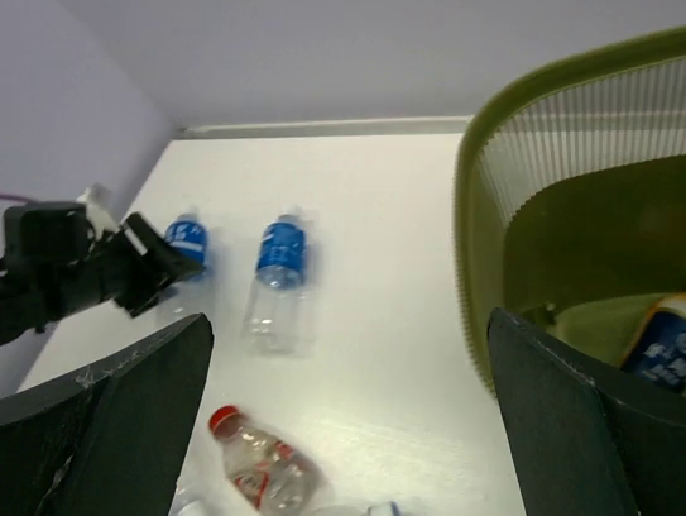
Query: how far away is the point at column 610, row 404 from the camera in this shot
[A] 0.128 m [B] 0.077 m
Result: [B]
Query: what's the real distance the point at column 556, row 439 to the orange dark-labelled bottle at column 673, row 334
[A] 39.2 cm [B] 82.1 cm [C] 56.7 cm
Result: [A]
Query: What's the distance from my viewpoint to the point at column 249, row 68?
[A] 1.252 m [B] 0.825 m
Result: [B]
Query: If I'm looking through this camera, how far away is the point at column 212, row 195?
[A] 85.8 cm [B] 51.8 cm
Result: [A]
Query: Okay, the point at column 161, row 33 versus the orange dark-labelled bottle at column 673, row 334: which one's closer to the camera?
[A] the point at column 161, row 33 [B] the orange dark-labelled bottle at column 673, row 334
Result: [B]
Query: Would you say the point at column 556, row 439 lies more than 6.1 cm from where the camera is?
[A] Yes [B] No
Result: [A]
